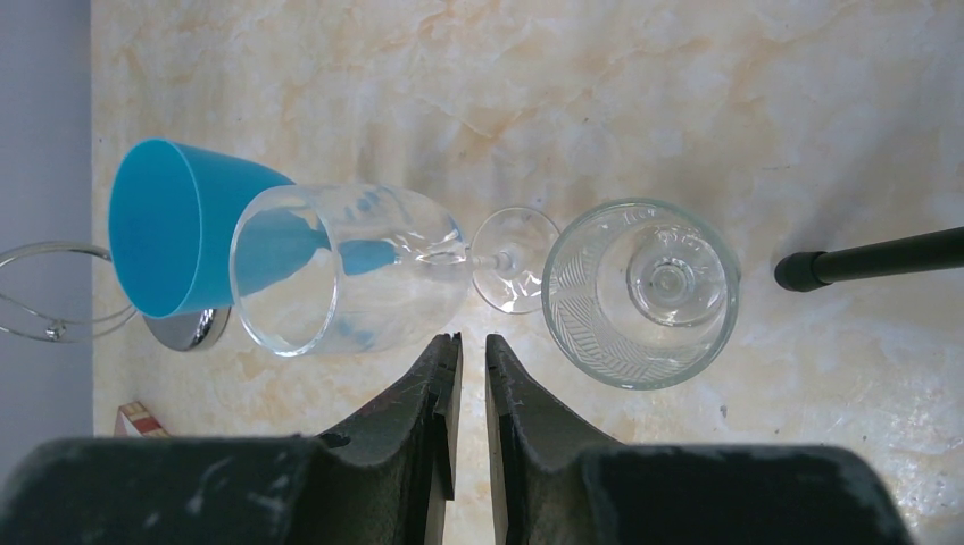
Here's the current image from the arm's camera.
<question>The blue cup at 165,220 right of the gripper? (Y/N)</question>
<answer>N</answer>
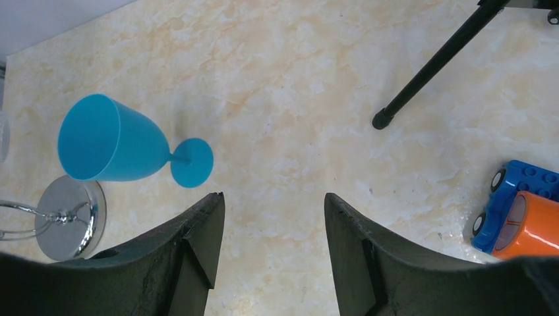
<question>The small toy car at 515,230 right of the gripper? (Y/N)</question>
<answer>Y</answer>
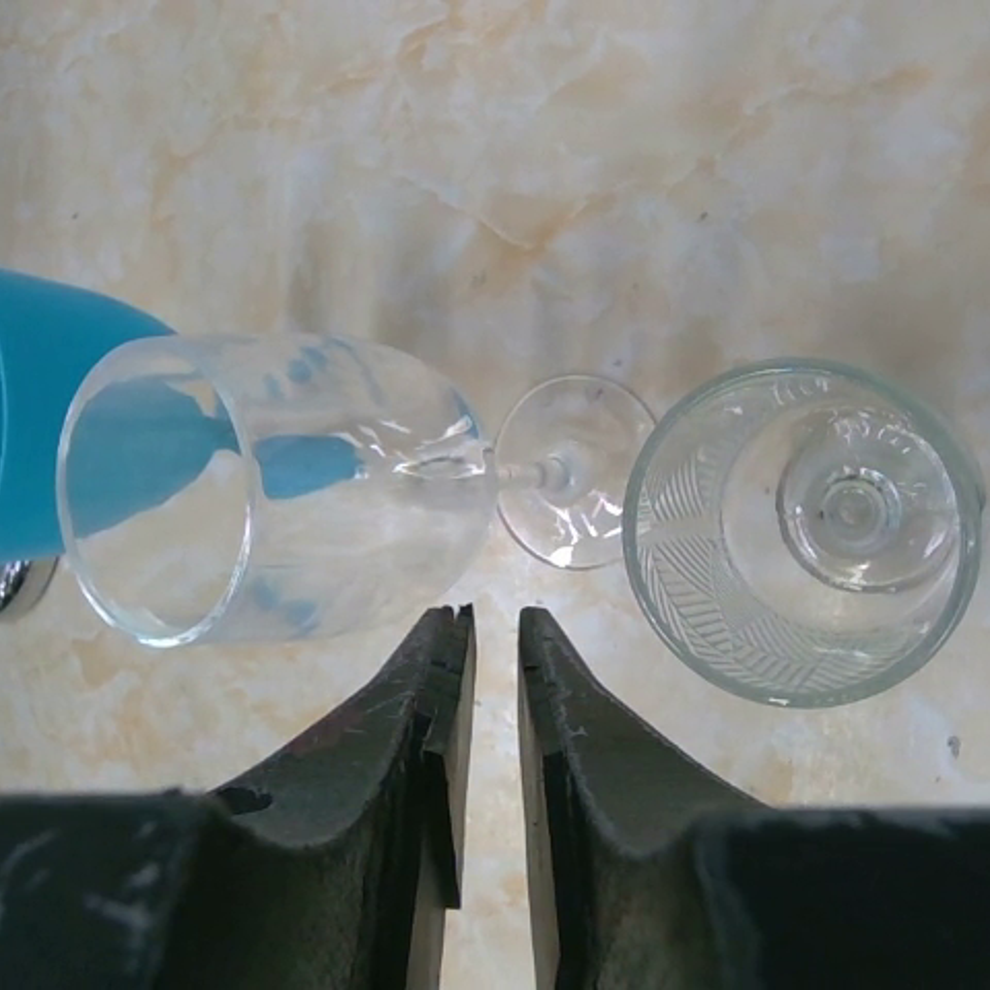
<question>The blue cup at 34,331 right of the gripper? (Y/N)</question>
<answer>N</answer>
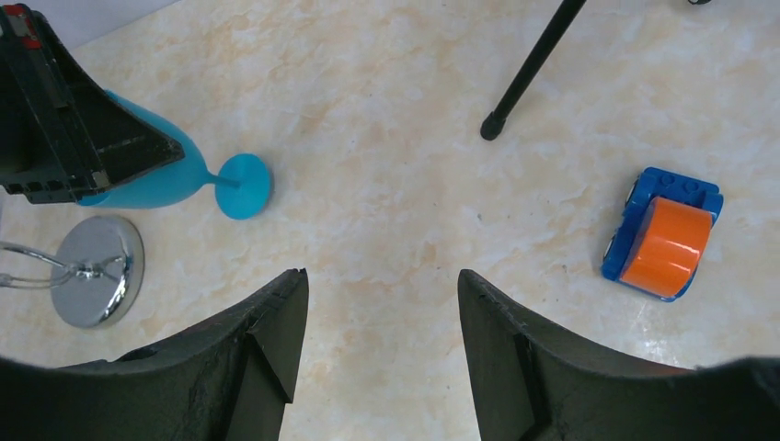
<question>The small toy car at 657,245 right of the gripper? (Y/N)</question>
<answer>Y</answer>
